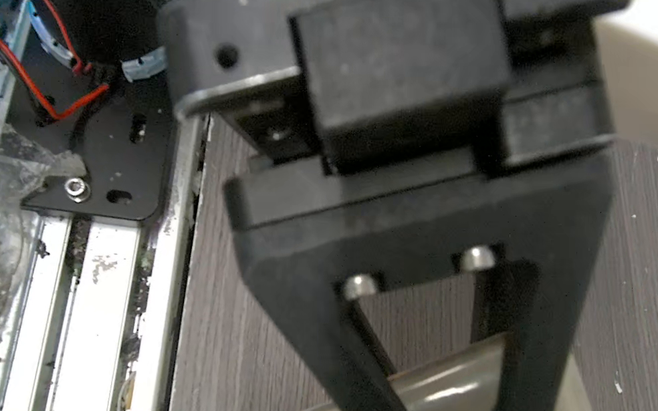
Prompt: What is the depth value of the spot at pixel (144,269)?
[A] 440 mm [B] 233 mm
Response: [B] 233 mm

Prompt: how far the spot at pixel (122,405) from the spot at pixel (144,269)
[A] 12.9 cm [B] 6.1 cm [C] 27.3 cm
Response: [B] 6.1 cm

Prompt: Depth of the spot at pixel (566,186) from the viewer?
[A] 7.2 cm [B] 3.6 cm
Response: [A] 7.2 cm

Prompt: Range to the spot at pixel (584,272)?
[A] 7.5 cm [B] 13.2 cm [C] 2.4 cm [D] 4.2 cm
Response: [A] 7.5 cm

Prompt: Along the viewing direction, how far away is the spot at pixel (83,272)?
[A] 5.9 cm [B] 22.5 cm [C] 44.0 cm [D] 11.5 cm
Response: [B] 22.5 cm

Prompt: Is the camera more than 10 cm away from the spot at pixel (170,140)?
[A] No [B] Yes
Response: [B] Yes

